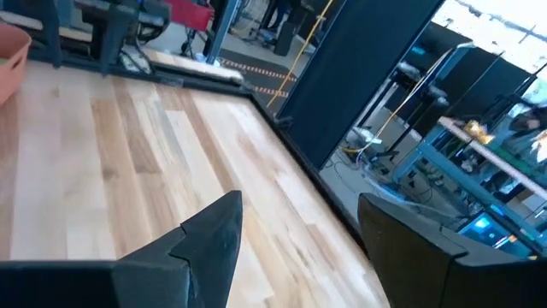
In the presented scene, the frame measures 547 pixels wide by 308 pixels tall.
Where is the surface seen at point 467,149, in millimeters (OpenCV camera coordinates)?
(2010, -78, 2895)

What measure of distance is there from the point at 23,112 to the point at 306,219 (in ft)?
1.590

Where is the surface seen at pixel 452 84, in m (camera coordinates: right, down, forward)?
(2.929, -1.208, 4.567)

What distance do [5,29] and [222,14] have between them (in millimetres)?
2629

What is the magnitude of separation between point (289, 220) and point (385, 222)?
0.424 metres

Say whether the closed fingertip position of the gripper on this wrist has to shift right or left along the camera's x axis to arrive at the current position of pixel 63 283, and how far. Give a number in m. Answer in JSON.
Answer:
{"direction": "left", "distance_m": 0.037}

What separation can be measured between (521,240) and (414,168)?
1.281 meters

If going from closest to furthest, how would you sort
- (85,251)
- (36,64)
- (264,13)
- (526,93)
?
(85,251), (36,64), (526,93), (264,13)

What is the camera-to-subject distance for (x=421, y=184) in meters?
3.291

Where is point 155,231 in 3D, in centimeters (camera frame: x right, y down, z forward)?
(-16.0, 9.8, 36.0)

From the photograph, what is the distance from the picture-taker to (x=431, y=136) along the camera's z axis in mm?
2902

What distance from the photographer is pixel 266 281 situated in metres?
0.380

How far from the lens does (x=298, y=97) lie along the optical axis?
2.181 m

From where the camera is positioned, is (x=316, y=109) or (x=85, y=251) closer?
(x=85, y=251)

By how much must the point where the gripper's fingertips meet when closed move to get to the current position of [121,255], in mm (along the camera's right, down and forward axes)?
(-190, 96, 207)

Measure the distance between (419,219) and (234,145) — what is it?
0.538 m

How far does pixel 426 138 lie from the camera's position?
293.7cm

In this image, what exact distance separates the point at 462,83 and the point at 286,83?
2.900 meters

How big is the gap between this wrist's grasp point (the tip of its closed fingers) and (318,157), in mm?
2257

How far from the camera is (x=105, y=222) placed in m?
0.337

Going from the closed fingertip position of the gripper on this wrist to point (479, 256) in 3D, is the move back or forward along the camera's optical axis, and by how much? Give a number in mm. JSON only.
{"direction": "back", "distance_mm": 50}

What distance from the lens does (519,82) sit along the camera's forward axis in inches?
149.16

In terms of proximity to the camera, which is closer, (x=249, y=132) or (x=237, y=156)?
(x=237, y=156)

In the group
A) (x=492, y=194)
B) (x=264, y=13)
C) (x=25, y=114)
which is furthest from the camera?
(x=264, y=13)

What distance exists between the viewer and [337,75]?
2.015m

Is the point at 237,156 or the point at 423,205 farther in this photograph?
the point at 423,205

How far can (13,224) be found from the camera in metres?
0.288
